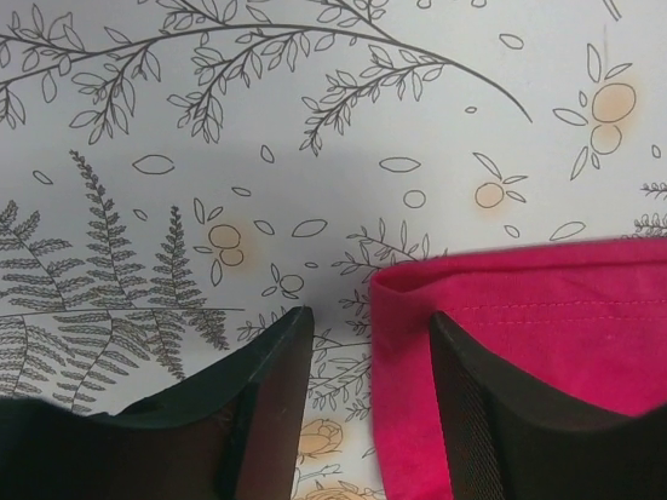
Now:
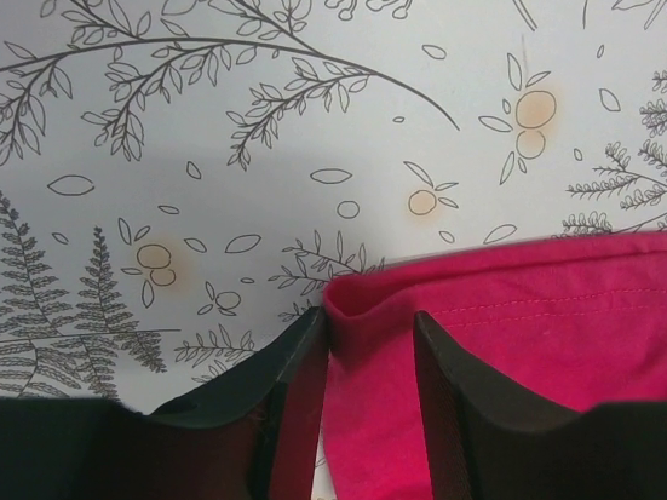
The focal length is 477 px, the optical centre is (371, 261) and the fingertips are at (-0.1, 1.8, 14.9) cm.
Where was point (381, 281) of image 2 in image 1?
[437, 273]
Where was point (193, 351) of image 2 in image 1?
[254, 332]
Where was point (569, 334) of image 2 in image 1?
[634, 340]
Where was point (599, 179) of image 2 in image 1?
out of view
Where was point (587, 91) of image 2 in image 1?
out of view
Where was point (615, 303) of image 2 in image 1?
out of view
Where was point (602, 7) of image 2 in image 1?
out of view
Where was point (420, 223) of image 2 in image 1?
[486, 216]
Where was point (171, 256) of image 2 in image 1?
[240, 236]
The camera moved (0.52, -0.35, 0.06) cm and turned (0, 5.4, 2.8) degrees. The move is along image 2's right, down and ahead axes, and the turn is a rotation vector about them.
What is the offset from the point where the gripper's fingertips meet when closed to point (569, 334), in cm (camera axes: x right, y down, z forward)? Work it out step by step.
Match in image 1: (634, 340)
Lens distortion: small, but the point shifts too little to triangulate reliably
Depth ≈ 17.1 cm
Right of the camera = (x − centre x) × depth / focal length = (569 − 371) × 17.1 / 477 = 7.1 cm
Down from the camera = (y − centre y) × depth / focal length = (334 − 261) × 17.1 / 477 = 2.6 cm
From the fingertips = (right, down, depth) − fingertips = (7.1, 2.6, 17.1) − (-0.1, 1.8, 14.9) = (7.2, 0.8, 2.2) cm
Between the fingers? no
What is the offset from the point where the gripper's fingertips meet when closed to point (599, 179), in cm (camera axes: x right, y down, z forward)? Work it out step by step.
Match in image 1: out of view, so can't triangulate
Depth ≈ 15.2 cm
Right of the camera = (x − centre x) × depth / focal length = (599 − 371) × 15.2 / 477 = 7.3 cm
Down from the camera = (y − centre y) × depth / focal length = (179 − 261) × 15.2 / 477 = -2.6 cm
From the fingertips = (right, down, depth) − fingertips = (7.3, -2.6, 15.2) − (-0.1, 1.8, 14.9) = (7.4, -4.4, 0.3) cm
Between the fingers? no
